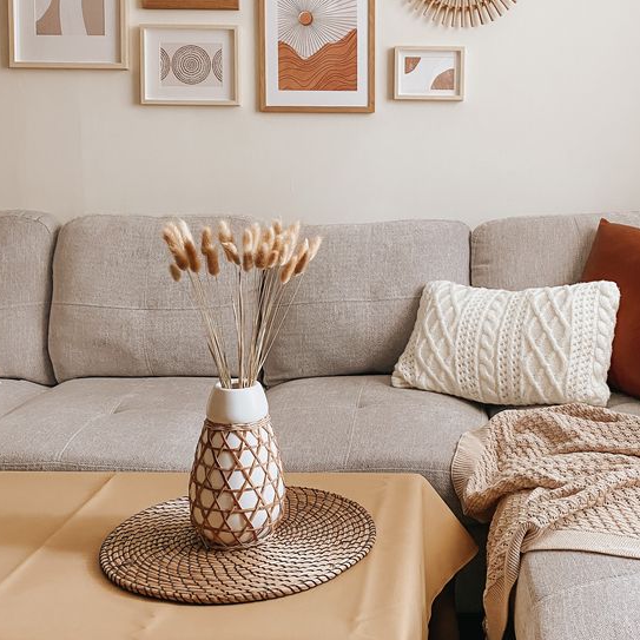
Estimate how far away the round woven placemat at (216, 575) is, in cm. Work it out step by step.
Edge pixels: (98, 563), (375, 532)
Physical span ~ 38.3 cm
Apparent span = sqrt((375 - 98)**2 + (563 - 532)**2) = 279 px
Focal length ~ 970 px
Depth = focal length * physical span / apparent span = 970 * 38.3 / 279 = 133.2 cm
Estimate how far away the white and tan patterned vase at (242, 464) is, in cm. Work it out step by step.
Edge pixels: (237, 383), (236, 547)
Physical span ~ 22.4 cm
Apparent span = sqrt((237 - 236)**2 + (547 - 383)**2) = 164 px
Depth = focal length * physical span / apparent span = 970 * 22.4 / 164 = 132.5 cm
